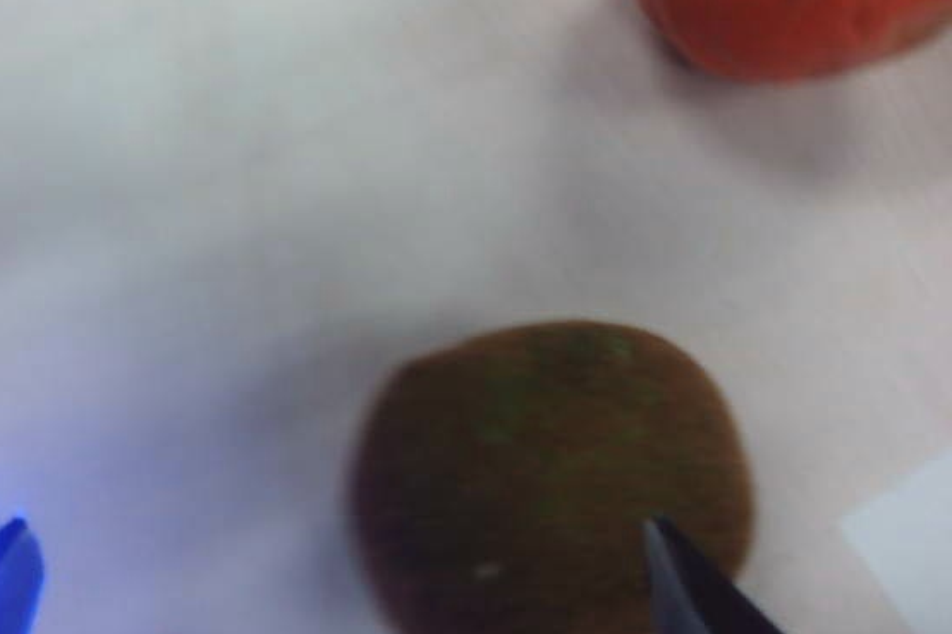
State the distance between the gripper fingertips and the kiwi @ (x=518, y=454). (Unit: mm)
39 millimetres
